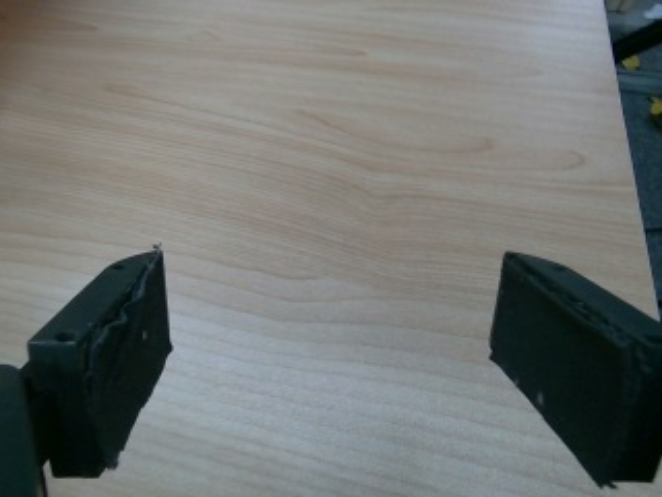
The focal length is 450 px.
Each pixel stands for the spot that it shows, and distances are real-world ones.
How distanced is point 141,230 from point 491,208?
15.8 centimetres

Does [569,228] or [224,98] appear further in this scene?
[224,98]

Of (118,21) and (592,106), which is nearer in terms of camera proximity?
(592,106)

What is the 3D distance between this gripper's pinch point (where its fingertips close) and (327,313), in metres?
0.068

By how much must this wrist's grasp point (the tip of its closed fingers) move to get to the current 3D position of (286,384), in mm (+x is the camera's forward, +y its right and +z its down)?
(50, -15, 43)

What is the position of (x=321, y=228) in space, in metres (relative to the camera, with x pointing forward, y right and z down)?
(0.200, -0.005, -0.009)

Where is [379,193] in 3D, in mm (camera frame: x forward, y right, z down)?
(211, 22, -25)

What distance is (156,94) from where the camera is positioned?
246 millimetres

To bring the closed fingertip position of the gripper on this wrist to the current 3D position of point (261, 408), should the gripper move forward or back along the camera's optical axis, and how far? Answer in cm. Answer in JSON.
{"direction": "forward", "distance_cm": 4.5}

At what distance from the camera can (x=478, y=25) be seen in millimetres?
282

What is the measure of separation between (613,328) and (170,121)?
0.731 feet

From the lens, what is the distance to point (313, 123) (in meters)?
0.235

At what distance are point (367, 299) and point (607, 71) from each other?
7.82 inches

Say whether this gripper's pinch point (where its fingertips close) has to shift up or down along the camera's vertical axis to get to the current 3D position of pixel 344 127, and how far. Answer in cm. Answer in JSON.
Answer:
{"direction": "up", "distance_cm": 6.9}

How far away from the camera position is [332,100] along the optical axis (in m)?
0.244

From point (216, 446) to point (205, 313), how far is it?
0.050 m

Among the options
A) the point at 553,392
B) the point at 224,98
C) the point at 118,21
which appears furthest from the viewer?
the point at 118,21

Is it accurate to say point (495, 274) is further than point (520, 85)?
No

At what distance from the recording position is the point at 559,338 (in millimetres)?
81

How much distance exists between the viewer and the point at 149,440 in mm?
151

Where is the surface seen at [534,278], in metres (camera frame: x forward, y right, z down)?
(0.087, 0.038, 0.006)

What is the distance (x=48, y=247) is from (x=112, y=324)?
6.06 inches

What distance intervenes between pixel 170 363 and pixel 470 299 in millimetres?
119

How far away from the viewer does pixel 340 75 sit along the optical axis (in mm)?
256

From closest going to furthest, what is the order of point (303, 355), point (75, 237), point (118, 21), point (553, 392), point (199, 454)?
1. point (553, 392)
2. point (199, 454)
3. point (303, 355)
4. point (75, 237)
5. point (118, 21)

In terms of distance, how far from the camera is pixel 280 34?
278 millimetres

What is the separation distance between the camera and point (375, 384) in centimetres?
16.4
